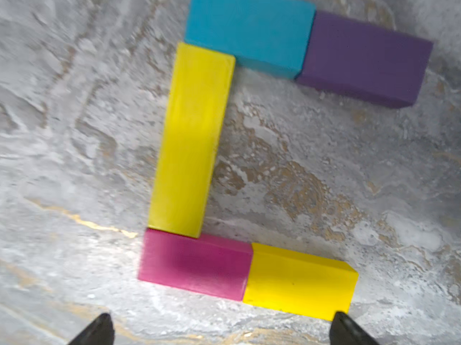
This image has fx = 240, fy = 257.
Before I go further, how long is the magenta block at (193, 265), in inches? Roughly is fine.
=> It comes to about 2 inches.
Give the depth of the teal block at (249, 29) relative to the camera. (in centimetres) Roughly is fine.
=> I'd say 12 centimetres.
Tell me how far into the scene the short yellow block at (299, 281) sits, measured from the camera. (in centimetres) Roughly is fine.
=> 14 centimetres, roughly.
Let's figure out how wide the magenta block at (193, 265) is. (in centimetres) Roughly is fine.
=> Probably around 3 centimetres.
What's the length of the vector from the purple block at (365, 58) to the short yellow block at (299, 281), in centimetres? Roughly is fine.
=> The distance is about 11 centimetres.
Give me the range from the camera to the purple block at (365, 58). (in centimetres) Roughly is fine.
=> Maybe 12 centimetres.
